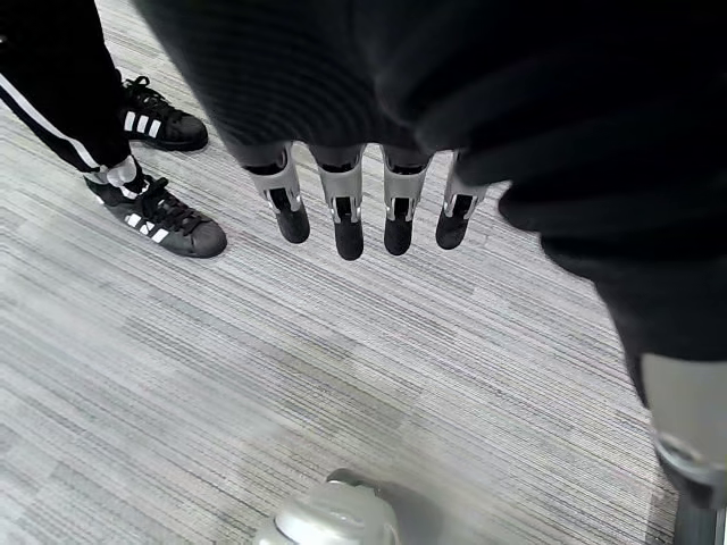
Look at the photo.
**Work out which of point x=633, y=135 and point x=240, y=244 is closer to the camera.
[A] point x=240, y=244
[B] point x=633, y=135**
B

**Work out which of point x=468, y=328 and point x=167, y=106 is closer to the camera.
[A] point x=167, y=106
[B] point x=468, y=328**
B

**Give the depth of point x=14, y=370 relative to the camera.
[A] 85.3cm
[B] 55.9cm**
B

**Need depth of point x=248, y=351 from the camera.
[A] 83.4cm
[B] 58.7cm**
B

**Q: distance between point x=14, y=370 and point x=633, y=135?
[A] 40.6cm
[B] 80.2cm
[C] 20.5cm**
B

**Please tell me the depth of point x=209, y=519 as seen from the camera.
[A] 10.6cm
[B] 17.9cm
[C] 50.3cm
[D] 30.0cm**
C

